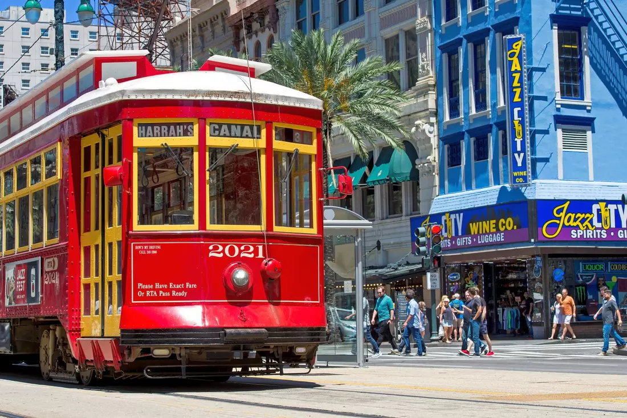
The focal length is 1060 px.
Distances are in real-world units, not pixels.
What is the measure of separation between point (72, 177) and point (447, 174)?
82.8 feet

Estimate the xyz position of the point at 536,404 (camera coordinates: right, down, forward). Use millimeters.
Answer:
(2217, 1947, 10523)

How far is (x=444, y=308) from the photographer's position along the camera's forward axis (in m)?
30.5

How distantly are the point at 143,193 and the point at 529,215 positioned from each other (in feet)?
72.0

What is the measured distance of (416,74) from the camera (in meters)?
39.2

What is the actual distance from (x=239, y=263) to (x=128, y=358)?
1659 millimetres

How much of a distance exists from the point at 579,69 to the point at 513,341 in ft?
30.4

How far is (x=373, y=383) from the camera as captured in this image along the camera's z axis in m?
14.2

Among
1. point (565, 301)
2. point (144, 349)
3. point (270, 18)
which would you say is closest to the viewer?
point (144, 349)

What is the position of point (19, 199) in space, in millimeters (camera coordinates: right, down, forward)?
(-4236, -139, 15203)

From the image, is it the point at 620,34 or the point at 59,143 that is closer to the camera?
the point at 59,143

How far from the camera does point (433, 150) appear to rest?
124ft

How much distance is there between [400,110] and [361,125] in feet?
14.0

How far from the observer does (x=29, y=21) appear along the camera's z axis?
24.5m

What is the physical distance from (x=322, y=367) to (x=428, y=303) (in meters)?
19.7

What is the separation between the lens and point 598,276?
33.9 m

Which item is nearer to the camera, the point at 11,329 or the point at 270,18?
the point at 11,329

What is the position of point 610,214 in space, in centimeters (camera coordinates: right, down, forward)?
(930, 18, 3312)

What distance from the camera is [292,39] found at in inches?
1339

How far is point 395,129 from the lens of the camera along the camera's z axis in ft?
116

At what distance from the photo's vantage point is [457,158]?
37062 mm

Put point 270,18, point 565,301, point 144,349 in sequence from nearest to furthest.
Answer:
point 144,349 → point 565,301 → point 270,18

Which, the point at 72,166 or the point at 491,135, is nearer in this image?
the point at 72,166
